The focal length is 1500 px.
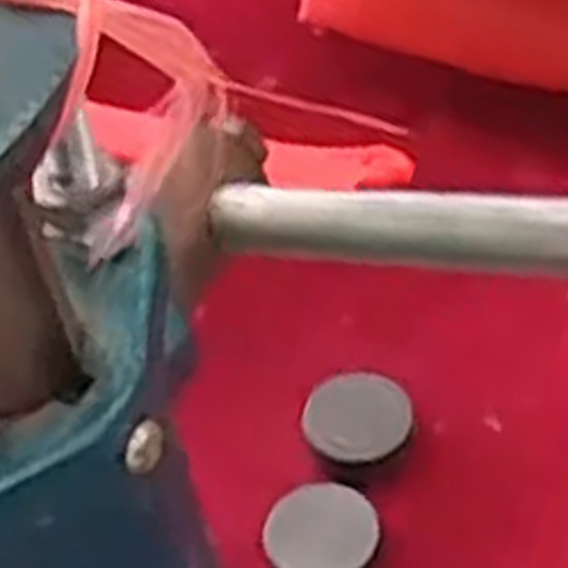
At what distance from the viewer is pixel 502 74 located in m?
0.544

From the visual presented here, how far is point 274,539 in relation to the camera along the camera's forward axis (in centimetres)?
43.2

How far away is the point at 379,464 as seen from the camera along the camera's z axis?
0.448m

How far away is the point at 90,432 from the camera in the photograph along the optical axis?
21.9 cm

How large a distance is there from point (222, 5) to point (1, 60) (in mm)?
426

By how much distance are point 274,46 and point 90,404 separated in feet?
1.222

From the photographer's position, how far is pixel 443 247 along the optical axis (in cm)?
26.3

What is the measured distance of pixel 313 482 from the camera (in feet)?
1.464

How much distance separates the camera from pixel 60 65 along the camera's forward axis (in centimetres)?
19.2

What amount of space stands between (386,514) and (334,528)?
1.7 centimetres

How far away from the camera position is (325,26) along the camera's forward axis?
55.5 centimetres

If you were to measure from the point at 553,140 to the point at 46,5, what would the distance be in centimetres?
35.4

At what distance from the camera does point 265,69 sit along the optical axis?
0.575 metres

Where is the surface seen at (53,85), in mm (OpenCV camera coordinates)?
(-29, -25, 190)

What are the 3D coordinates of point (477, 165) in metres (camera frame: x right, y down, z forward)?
(0.068, -0.042, 0.527)

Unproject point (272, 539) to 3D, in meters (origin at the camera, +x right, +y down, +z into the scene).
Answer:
(-0.003, 0.074, 0.432)
